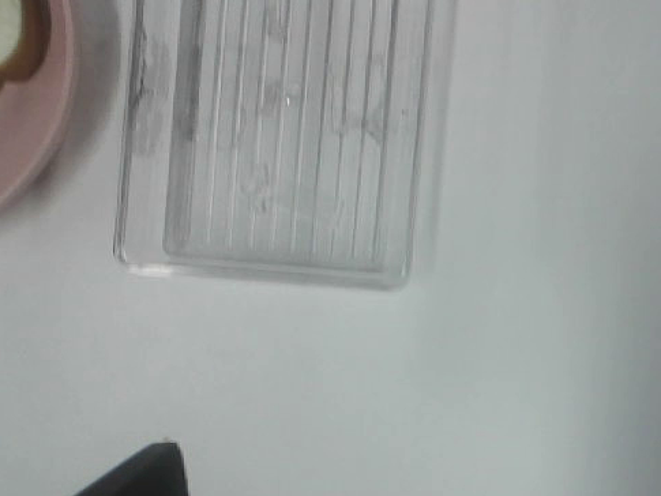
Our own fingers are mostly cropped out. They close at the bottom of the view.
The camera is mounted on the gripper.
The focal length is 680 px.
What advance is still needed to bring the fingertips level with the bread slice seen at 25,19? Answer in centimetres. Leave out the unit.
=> 25.1
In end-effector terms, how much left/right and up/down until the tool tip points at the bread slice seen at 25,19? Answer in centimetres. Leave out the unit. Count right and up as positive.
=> [-18.5, +8.2]
